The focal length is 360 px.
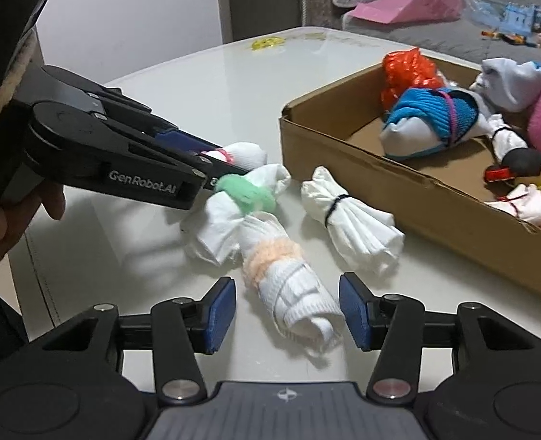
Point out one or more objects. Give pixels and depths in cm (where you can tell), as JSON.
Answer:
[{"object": "peach band", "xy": [271, 258]}, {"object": "green band", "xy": [240, 201]}, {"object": "cardboard box", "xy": [457, 211], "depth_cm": 15.5}]

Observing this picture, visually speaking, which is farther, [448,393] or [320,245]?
[320,245]

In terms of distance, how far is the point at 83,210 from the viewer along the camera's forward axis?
0.243m

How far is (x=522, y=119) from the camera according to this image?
0.242 metres

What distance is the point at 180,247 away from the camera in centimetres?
20.6

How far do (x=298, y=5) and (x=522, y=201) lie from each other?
2245mm

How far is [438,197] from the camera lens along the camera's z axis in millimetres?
159

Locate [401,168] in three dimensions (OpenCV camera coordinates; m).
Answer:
(0.064, -0.025, 0.167)

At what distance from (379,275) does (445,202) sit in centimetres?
4.9

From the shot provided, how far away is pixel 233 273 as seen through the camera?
186 millimetres

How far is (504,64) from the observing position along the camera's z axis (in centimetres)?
23.4

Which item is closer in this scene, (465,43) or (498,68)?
(498,68)

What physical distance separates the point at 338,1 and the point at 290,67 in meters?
1.028

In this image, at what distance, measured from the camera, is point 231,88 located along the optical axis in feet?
1.322

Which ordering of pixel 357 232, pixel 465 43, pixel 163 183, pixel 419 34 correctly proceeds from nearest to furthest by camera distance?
1. pixel 163 183
2. pixel 357 232
3. pixel 465 43
4. pixel 419 34

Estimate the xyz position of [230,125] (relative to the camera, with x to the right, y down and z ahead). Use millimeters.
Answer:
(-38, -88, 325)

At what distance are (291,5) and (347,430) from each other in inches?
94.62

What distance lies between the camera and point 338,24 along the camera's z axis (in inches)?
50.76
